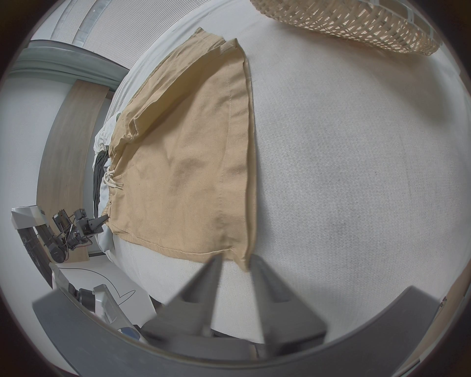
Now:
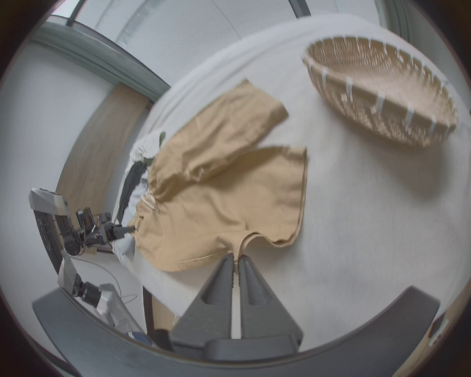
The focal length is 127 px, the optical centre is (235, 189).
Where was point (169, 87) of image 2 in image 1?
[129, 70]
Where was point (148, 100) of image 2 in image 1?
[107, 89]
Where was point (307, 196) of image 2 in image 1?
[260, 120]
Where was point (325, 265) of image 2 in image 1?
[305, 221]
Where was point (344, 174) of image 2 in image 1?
[310, 83]
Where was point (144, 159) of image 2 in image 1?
[106, 147]
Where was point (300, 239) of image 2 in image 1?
[259, 184]
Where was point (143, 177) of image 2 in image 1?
[105, 166]
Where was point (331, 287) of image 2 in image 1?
[320, 256]
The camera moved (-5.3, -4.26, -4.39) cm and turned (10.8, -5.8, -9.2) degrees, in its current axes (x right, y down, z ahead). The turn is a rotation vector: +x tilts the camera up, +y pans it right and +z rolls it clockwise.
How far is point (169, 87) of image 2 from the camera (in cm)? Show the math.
Match in image 1: (129, 70)
Lens distortion: too large to triangulate
Depth ≈ 97.0 cm
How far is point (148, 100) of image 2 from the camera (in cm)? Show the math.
Match in image 1: (107, 89)
Lens distortion: too large to triangulate
Depth ≈ 101.6 cm
